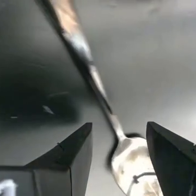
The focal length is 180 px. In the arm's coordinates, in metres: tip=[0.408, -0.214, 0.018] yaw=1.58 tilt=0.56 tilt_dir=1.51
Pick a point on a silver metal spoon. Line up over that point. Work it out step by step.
Silver metal spoon: at (131, 158)
Spot straight below the gripper: (100, 114)
Error right in the picture ≈ 0.027 m
Error up in the picture ≈ -0.046 m
Picture right, in the arm's axes = (cos(yaw), sin(yaw)) = (cos(1.58), sin(1.58)) = (-0.009, 1.000)
Picture up, in the arm's axes = (-sin(yaw), cos(yaw)) = (-1.000, -0.009)
Move = error right · picture right + error up · picture up = 0.027 · (-0.009, 1.000) + (-0.046) · (-1.000, -0.009) = (0.046, 0.027) m
New position = tip + move = (0.408, -0.214) + (0.046, 0.027) = (0.454, -0.187) m
Distance to move = √(0.046² + 0.027²) = 0.053 m
Lined up already (within 0.02 m)? 0.053 ≥ 0.02, so no
